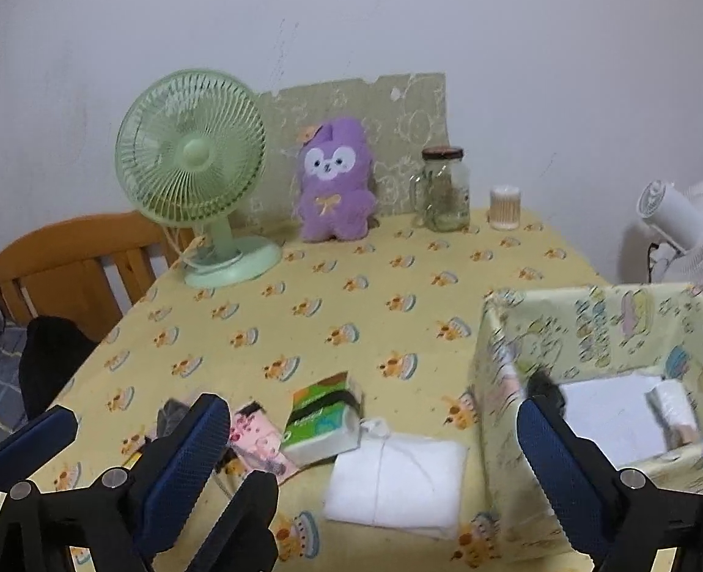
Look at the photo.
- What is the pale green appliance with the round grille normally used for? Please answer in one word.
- Cooling
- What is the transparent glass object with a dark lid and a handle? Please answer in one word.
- Jar
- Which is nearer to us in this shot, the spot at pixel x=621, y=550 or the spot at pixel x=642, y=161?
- the spot at pixel x=621, y=550
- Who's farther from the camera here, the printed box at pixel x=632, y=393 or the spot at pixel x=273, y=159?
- the spot at pixel x=273, y=159
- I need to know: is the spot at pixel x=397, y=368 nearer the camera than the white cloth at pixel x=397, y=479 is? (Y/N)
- N
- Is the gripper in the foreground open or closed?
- The gripper is open.
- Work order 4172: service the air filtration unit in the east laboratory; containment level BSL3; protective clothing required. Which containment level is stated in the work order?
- The stated containment level is BSL3.
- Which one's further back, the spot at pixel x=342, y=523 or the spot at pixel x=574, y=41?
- the spot at pixel x=574, y=41
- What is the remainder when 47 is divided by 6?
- The remainder is 5.
